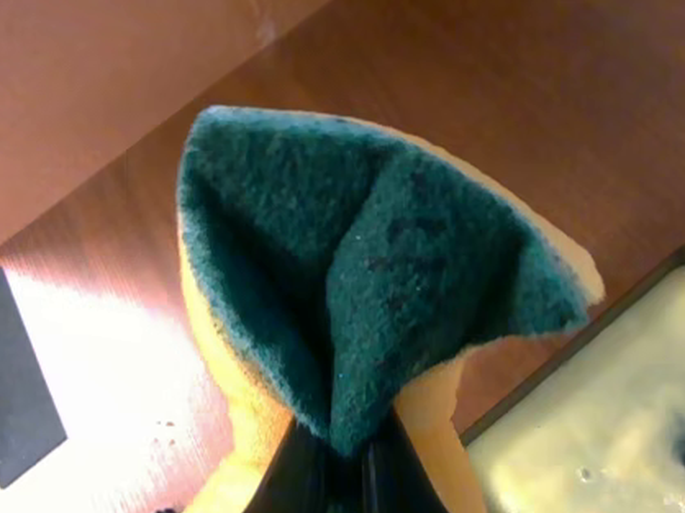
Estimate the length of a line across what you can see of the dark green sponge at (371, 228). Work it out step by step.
True size ~ 4.6 cm
Opposite edges: (218, 318), (463, 175)
Size in the image = sqrt((463 - 218)**2 + (318 - 175)**2) = 284 px
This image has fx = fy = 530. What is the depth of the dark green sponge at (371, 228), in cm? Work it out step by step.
Distance from the camera = focal length * true size / size in the image = 530 * 4.6 / 284 = 8.6 cm
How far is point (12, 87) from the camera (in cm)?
47.2
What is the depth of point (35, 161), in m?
0.54
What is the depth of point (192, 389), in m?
0.47
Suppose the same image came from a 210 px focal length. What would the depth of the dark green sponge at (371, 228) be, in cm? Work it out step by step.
Distance from the camera = focal length * true size / size in the image = 210 * 4.6 / 284 = 3.4 cm
